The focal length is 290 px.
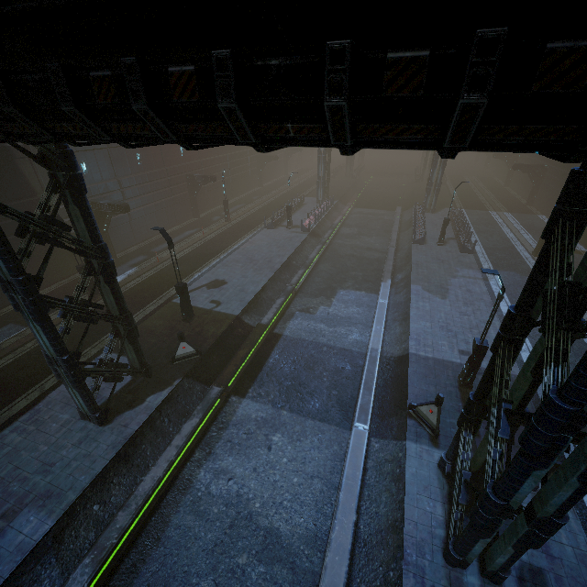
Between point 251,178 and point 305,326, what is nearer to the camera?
point 305,326

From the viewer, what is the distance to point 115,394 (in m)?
13.0

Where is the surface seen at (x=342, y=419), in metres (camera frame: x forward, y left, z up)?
(13.10, -2.19, -5.63)

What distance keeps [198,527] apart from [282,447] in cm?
386

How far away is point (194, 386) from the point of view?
1418cm

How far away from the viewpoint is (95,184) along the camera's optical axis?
2319 cm

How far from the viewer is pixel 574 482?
17.1ft

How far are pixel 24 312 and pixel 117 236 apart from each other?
63.6 ft

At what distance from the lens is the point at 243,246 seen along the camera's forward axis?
90.1 feet

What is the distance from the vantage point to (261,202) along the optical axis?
40.9 m

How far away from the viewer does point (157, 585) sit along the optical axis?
8531 mm

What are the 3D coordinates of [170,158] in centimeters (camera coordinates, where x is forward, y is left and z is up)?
(3023, 1271, 1394)

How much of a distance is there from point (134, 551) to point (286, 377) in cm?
847

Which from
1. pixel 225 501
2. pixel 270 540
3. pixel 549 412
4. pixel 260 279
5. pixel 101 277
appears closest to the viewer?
pixel 549 412

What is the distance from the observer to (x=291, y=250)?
86.8ft

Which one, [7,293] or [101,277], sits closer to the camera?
[7,293]

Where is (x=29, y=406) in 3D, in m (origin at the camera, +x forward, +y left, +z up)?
(12.52, 11.24, -4.83)

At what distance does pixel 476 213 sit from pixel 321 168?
1986 cm

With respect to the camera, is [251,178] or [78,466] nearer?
[78,466]

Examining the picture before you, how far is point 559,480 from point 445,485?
5.13m

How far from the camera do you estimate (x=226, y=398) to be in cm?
1412

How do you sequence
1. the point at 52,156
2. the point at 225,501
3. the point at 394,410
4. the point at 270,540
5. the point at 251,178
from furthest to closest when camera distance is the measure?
1. the point at 251,178
2. the point at 394,410
3. the point at 225,501
4. the point at 270,540
5. the point at 52,156

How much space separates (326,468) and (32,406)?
12585 millimetres
